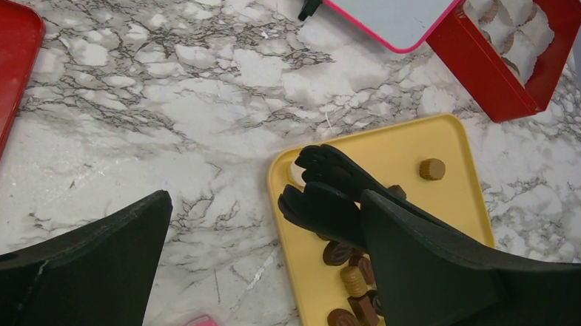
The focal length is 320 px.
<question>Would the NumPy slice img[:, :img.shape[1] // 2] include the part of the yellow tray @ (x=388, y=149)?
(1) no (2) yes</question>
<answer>1</answer>
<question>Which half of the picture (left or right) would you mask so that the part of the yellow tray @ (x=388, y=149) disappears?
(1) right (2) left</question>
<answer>1</answer>
